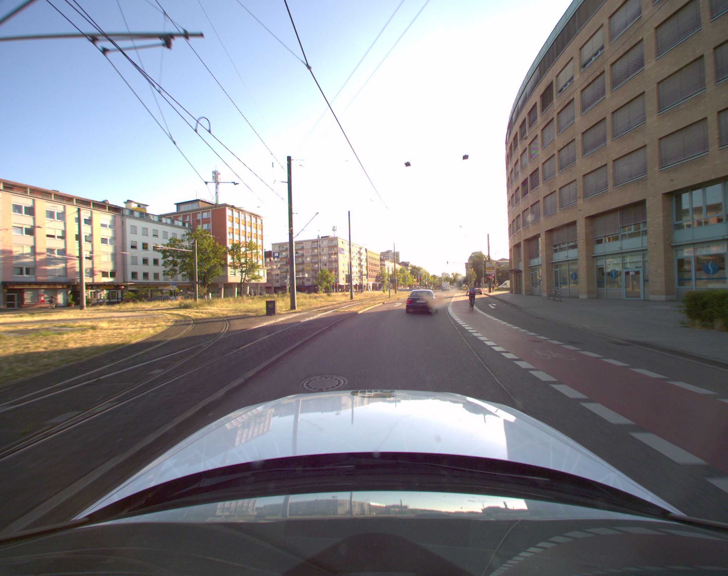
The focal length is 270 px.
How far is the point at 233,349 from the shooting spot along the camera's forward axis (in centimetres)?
727

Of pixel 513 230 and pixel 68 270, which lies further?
pixel 68 270

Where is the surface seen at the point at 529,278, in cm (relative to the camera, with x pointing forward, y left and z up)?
(3358, -1977, 97)

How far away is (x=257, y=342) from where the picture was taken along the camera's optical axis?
821 centimetres

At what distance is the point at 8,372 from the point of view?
17.3ft

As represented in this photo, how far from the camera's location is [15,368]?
547 centimetres

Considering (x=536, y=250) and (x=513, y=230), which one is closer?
(x=536, y=250)

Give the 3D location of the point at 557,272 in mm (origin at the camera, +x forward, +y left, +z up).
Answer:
(28024, -19357, 1458)

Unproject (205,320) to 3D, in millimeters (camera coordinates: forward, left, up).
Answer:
(15023, 9046, -1855)

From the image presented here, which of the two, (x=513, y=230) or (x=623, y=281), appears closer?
(x=623, y=281)

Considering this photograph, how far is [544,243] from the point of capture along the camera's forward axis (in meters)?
28.7

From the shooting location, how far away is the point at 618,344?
23.5 feet

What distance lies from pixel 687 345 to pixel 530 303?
606 inches

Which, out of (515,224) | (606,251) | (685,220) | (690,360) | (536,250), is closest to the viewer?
(690,360)

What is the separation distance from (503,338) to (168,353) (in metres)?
9.19

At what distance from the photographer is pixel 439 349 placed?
6.79 m

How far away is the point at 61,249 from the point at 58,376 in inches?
2280

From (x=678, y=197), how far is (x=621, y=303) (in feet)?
26.7

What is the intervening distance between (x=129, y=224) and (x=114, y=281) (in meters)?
11.2

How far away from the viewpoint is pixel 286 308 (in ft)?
70.1

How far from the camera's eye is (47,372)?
17.8ft

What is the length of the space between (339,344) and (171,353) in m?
4.24

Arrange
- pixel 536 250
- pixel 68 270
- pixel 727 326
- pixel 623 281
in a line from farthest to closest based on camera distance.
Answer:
1. pixel 68 270
2. pixel 536 250
3. pixel 623 281
4. pixel 727 326
